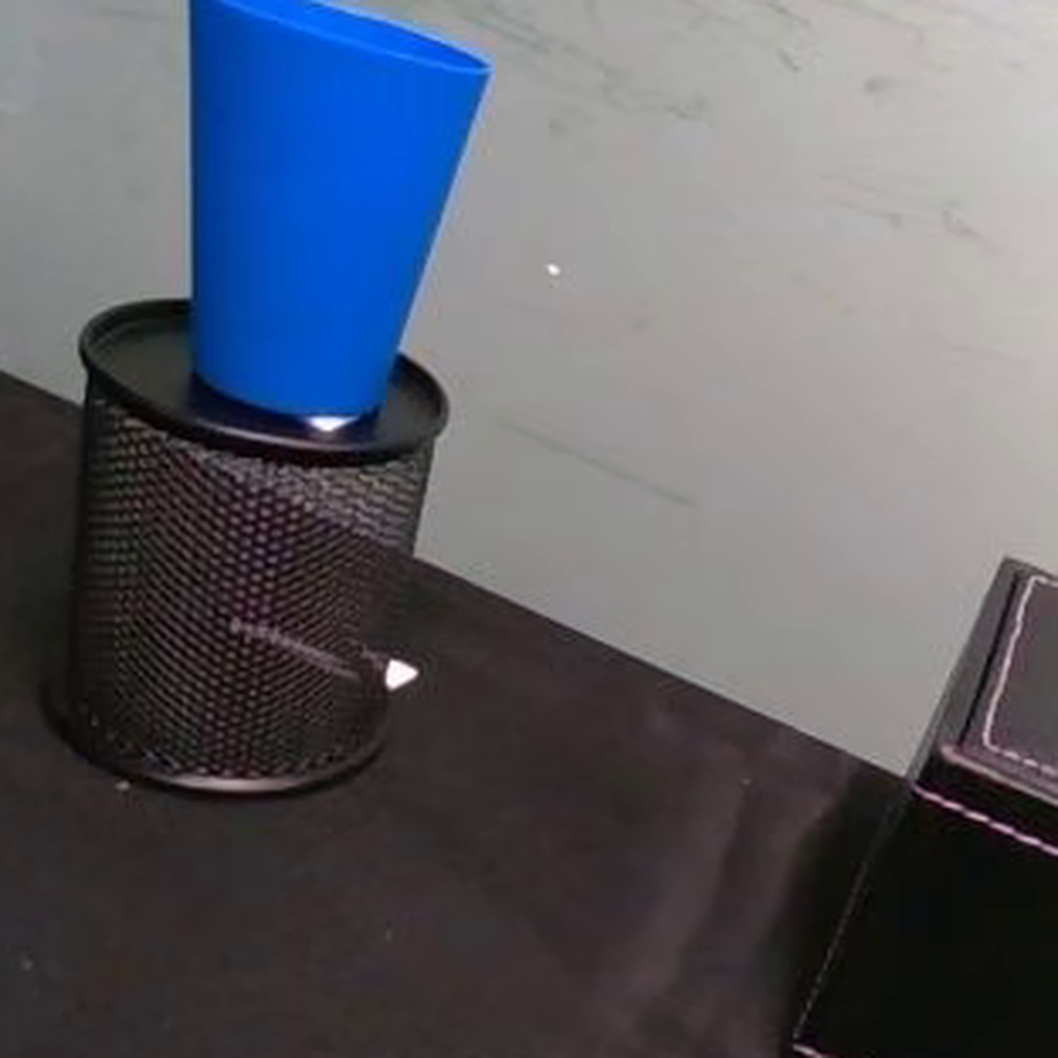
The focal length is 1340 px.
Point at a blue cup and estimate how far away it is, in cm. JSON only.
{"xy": [330, 113], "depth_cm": 26.3}
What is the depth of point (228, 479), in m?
0.286
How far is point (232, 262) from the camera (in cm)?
28.4
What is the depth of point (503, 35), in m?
0.659
